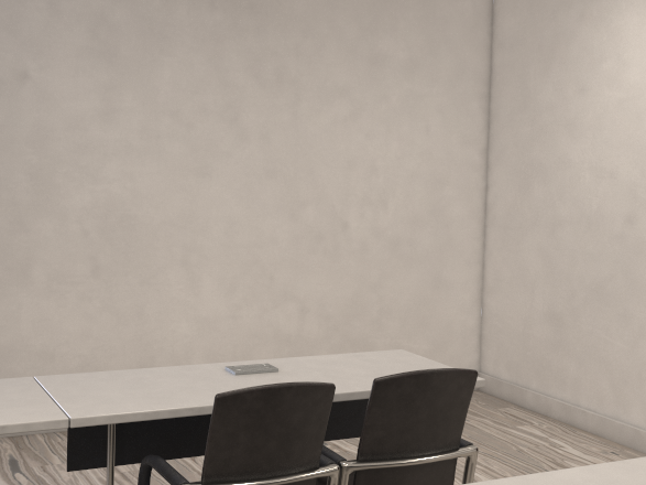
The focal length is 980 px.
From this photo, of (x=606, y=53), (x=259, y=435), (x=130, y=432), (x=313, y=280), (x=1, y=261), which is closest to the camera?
(x=259, y=435)

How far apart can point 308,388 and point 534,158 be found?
3.83m

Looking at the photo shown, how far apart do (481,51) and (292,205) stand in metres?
1.74

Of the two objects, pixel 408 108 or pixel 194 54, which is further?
pixel 408 108

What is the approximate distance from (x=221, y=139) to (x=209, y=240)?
1.99ft

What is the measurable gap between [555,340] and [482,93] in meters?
1.73

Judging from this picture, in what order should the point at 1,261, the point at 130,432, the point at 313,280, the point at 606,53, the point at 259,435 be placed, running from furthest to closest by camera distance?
the point at 313,280 > the point at 606,53 > the point at 1,261 > the point at 130,432 > the point at 259,435

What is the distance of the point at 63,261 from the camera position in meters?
5.43

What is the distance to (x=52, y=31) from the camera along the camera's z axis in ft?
17.3

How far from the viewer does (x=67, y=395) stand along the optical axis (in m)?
3.17

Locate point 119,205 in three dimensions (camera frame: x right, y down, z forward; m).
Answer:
(-1.16, -0.21, 5.55)

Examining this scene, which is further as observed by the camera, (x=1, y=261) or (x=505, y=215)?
(x=505, y=215)

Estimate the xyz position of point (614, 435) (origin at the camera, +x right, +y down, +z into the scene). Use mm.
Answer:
(1661, 1098, 5636)

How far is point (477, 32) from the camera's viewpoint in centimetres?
655

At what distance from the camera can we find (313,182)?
6093 mm

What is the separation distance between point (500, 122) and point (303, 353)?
203 cm

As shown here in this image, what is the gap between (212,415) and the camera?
2713 millimetres

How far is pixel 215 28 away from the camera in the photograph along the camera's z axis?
571cm

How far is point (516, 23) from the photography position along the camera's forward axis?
251 inches

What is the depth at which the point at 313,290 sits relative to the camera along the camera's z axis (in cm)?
616

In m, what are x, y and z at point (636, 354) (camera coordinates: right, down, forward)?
(1.75, 0.62, 5.51)

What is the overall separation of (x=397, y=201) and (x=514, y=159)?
820mm

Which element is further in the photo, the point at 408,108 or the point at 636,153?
the point at 408,108
